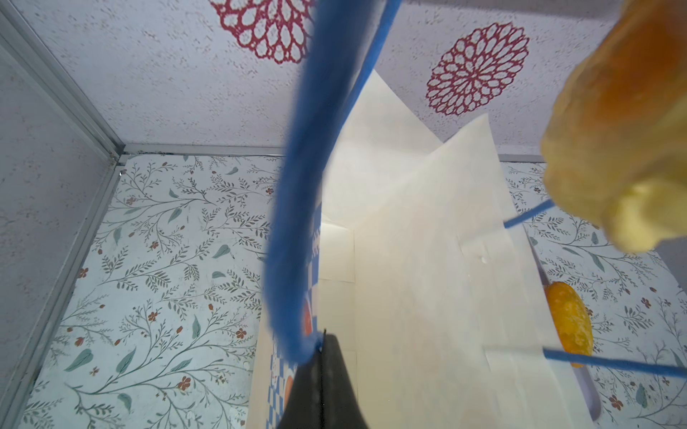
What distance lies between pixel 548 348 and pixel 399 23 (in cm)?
42.9

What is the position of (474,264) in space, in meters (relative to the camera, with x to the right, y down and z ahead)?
(0.114, 0.036, 0.179)

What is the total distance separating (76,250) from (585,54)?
3.246 feet

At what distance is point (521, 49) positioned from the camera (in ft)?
1.38

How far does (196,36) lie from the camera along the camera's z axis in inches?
14.81

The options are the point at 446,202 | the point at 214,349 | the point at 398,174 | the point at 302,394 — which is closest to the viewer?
the point at 302,394

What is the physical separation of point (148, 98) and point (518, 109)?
30.03 inches

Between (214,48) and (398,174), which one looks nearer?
(398,174)

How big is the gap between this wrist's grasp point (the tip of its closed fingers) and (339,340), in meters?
0.23

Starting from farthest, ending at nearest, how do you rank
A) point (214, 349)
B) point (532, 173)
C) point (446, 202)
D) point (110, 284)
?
point (532, 173) → point (110, 284) → point (214, 349) → point (446, 202)

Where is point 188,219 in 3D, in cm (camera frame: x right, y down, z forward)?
(-25.1, 1.2, 45.0)

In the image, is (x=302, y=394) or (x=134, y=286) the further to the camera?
(x=134, y=286)

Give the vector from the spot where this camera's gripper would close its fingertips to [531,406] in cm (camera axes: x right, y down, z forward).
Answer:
(11.6, 4.8, 3.8)

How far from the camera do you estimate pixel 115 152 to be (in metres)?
0.52

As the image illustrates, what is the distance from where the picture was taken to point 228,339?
366 mm

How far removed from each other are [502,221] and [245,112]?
0.48 m

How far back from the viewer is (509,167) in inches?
22.94

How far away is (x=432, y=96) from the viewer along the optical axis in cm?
49.3

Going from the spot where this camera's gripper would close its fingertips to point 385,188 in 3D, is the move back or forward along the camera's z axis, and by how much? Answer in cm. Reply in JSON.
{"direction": "forward", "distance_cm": 18.2}

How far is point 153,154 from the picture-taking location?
510 millimetres

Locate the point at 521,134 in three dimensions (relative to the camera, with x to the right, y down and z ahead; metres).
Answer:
(0.485, -0.179, 0.587)

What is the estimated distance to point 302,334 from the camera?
106 mm

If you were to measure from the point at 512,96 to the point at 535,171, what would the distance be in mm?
200

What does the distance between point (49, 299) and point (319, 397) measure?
23.16 inches

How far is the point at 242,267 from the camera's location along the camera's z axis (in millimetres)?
418

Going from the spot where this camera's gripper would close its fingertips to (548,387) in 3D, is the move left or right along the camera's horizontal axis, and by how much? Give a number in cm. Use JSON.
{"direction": "right", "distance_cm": 12.2}
